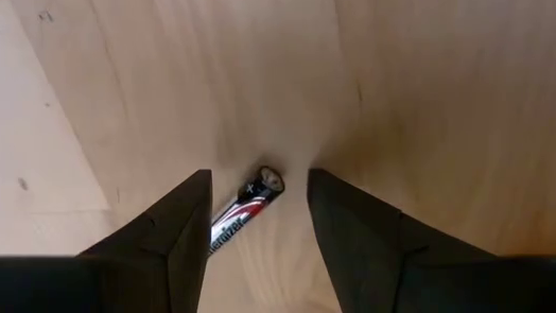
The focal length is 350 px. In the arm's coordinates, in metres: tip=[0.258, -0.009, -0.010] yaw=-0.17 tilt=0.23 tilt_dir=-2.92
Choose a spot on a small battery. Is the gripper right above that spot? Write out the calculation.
Small battery: at (261, 190)
Going straight down, the gripper lands at: (269, 185)
Gap right in the picture ~ -0.001 m
Gap up in the picture ~ 0.003 m
Picture right, in the arm's axes = (cos(yaw), sin(yaw)) = (cos(-0.17), sin(-0.17)) = (0.986, -0.169)
Picture up, in the arm's axes = (-sin(yaw), cos(yaw)) = (0.169, 0.986)
Move = gap right * picture right + gap up * picture up = -0.001 * (0.986, -0.169) + 0.003 * (0.169, 0.986) = (0.000, 0.003) m
New position = tip + move = (0.258, -0.009) + (0.000, 0.003) = (0.258, -0.006) m
Length of the move = sqrt(0.000**2 + 0.003**2) = 0.003 m
Lined up (within 0.02 m)? 0.003 < 0.02, so yes
